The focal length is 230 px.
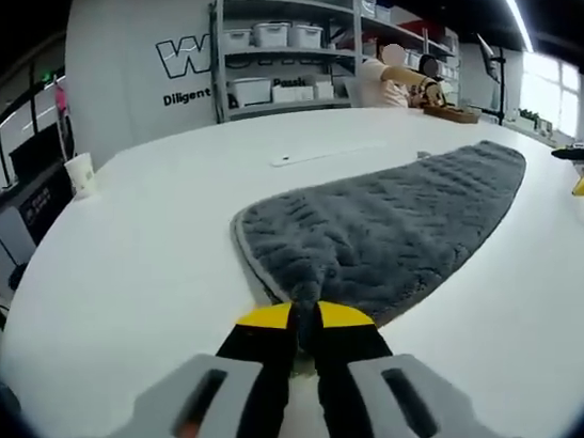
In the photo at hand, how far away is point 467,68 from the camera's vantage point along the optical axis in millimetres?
3322

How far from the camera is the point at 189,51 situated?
1.734 meters

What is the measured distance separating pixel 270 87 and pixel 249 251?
2.309 metres

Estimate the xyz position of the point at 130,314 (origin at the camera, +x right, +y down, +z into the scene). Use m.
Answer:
(-0.124, 0.075, 0.129)

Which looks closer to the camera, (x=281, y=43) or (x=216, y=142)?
(x=216, y=142)

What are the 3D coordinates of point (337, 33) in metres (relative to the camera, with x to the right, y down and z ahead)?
(0.601, -2.527, 2.275)

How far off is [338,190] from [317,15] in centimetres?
285.1

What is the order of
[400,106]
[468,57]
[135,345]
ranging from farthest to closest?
[468,57] > [400,106] > [135,345]

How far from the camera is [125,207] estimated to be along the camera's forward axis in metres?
0.276

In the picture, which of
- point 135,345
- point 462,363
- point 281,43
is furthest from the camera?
point 281,43

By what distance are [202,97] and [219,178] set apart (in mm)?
2309

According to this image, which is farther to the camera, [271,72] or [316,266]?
[271,72]

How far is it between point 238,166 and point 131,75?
2386 mm

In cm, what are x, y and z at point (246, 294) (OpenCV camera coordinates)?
(-3.3, 5.3, 15.1)

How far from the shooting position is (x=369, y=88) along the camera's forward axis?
50.67 inches

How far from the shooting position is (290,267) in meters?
0.147

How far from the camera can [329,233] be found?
18.5 cm

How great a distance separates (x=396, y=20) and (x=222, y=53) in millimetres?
3531

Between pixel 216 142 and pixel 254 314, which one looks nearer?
pixel 254 314

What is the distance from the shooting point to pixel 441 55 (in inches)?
114.07

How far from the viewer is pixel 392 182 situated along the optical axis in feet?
0.859

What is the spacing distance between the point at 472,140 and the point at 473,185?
1.641 ft

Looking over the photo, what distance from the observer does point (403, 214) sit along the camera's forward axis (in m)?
0.202
